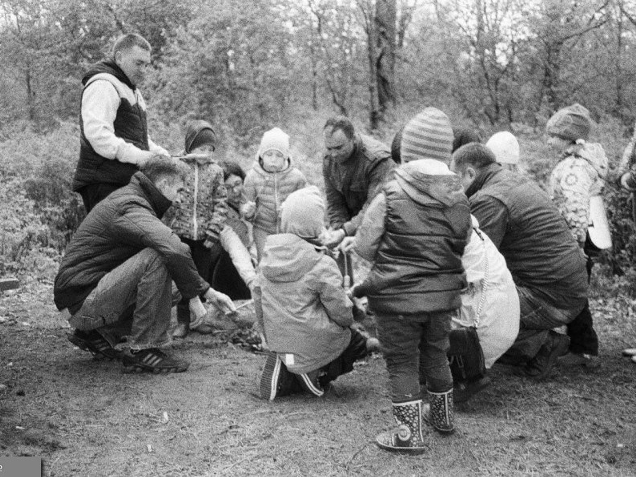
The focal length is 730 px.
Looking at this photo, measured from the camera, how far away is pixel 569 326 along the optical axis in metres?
5.15

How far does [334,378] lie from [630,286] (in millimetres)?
3941

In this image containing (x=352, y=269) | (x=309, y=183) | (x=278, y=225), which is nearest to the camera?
(x=278, y=225)

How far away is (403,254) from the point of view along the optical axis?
363cm

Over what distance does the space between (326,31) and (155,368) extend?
11383 mm

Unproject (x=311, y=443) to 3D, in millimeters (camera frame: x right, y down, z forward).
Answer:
(-35, 1055, 3742)

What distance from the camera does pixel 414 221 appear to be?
11.8 ft

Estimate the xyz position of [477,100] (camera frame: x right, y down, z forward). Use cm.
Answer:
(277, -239, 1263)

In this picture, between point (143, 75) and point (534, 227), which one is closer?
point (534, 227)

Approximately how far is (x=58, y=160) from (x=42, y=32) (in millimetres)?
7361

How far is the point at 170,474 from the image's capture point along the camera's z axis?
3385 millimetres

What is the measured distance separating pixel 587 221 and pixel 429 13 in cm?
1054

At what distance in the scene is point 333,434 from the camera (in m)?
3.84

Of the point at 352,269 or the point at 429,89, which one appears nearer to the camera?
the point at 352,269

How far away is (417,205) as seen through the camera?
3.63m

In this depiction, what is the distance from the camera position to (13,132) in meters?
13.8

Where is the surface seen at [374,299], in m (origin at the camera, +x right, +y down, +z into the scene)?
(0.29, 0.31, 3.68)

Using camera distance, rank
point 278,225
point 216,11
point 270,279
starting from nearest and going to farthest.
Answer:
point 270,279, point 278,225, point 216,11

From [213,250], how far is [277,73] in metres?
7.86

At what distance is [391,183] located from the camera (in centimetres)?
371

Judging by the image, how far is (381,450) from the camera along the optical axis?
3668 millimetres

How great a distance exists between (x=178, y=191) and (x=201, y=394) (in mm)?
1708

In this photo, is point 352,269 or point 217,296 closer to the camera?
point 217,296
